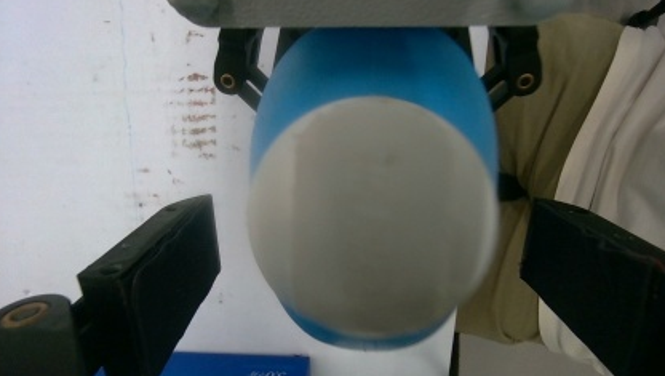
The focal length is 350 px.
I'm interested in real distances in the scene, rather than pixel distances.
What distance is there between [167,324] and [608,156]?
419 millimetres

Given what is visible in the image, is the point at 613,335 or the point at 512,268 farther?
the point at 512,268

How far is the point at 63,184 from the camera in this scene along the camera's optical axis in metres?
0.31

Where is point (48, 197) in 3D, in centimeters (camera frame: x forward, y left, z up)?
(31.4, 25.7, -0.9)

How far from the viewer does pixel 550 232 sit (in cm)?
9.5

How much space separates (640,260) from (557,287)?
0.084ft

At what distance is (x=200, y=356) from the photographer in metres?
0.33

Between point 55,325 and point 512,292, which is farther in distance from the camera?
point 512,292

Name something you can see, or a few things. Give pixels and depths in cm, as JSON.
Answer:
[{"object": "white cap", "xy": [371, 228], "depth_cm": 3.8}]

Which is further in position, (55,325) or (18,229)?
(18,229)

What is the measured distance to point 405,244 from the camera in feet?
0.13

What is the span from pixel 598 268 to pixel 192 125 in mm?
294

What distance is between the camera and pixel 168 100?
0.29 m

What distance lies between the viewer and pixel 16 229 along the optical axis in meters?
0.32

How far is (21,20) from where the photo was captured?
0.940 feet

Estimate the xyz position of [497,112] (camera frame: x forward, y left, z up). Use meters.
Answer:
(0.410, -0.197, 0.089)

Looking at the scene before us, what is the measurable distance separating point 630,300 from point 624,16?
3.673 feet

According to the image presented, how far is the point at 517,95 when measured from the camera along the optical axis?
98mm
